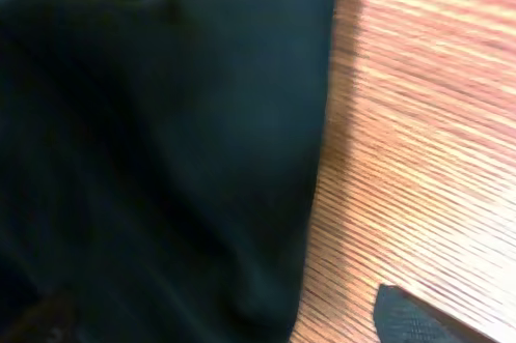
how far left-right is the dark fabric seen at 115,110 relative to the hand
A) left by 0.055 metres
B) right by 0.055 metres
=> A) left by 0.055 metres
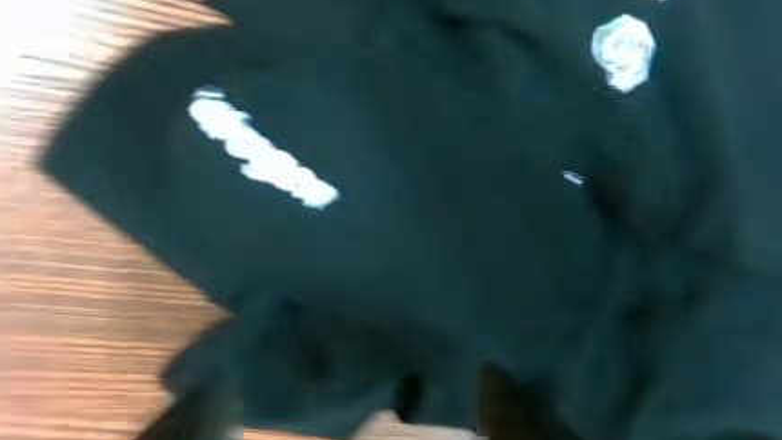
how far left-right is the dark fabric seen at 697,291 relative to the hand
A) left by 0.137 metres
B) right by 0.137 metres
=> B) right by 0.137 metres
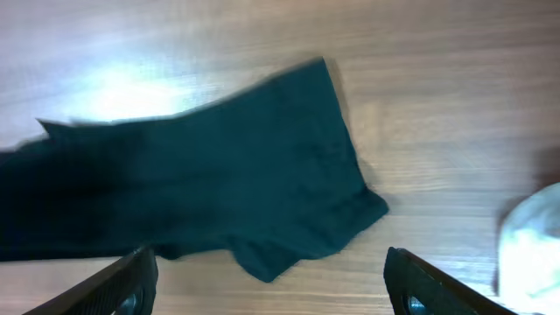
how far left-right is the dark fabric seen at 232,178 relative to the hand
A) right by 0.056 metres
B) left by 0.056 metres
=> B) left by 0.056 metres
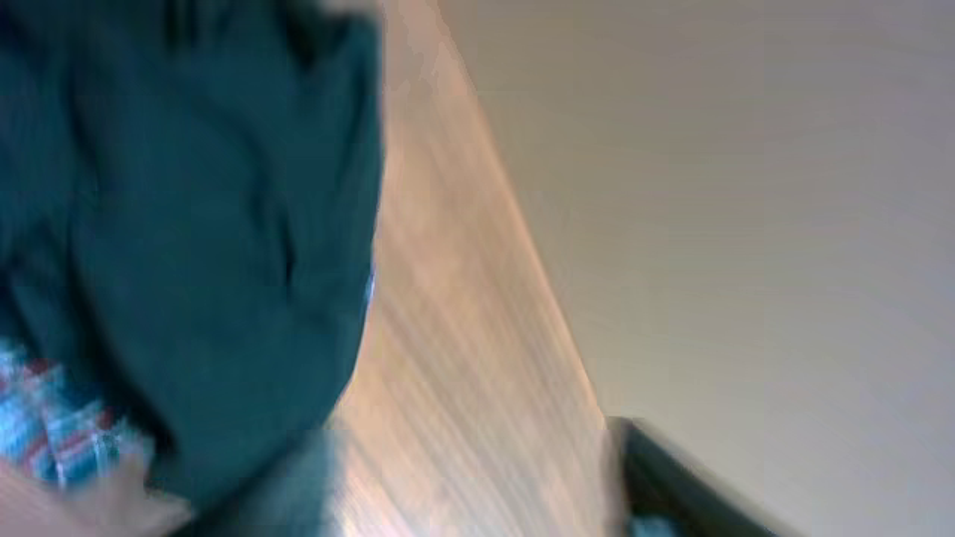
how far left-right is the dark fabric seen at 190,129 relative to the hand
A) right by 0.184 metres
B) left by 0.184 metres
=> B) left by 0.184 metres
